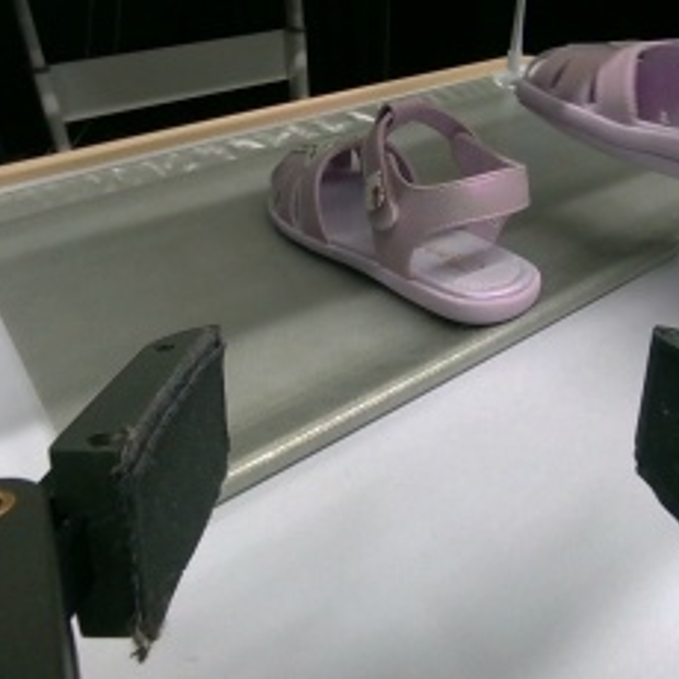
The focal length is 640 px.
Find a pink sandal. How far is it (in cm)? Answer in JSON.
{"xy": [411, 228], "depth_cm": 25.9}
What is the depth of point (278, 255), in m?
0.32
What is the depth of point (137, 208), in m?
0.36
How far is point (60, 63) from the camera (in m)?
1.76
